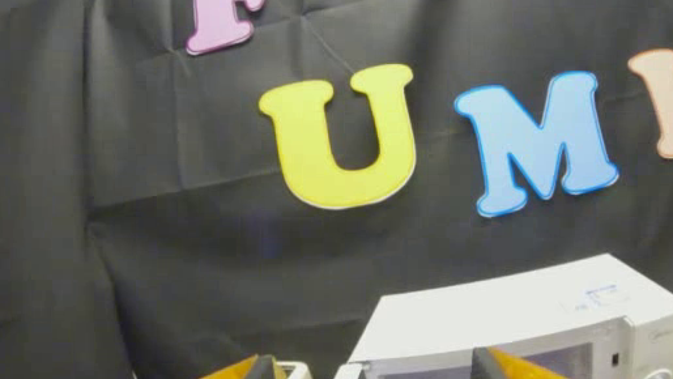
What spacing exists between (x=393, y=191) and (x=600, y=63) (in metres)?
0.660

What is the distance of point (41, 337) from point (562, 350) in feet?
3.199

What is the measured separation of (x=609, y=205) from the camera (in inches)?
34.12

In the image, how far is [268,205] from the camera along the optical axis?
3.080ft

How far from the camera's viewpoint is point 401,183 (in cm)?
92.2

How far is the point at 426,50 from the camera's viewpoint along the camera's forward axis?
3.101 ft

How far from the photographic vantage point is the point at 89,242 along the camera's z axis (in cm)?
90.2

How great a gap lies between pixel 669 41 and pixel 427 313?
107.4 cm

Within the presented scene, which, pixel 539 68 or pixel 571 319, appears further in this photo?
pixel 539 68

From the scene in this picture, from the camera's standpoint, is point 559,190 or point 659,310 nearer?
point 659,310

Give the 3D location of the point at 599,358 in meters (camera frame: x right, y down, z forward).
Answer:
(0.324, 0.249, 0.411)

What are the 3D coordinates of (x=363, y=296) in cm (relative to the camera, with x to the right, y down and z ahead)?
(5.9, 27.3, 91.0)

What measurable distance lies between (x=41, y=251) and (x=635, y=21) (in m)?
1.649

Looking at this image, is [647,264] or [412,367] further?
[647,264]

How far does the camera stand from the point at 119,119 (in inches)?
38.05

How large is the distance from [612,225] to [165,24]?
133.8 centimetres

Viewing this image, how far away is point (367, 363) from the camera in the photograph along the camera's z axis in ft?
1.628

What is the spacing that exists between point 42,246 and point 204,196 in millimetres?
419

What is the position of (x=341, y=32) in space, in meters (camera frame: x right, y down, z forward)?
(0.009, -0.447, 0.980)

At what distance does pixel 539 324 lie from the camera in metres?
0.472

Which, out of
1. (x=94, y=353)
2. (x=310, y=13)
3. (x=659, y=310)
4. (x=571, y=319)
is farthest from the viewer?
(x=310, y=13)

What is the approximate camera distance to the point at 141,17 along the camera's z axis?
1.036 m

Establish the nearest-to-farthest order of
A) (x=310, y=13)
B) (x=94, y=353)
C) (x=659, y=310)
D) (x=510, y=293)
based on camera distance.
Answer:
(x=659, y=310) → (x=510, y=293) → (x=94, y=353) → (x=310, y=13)
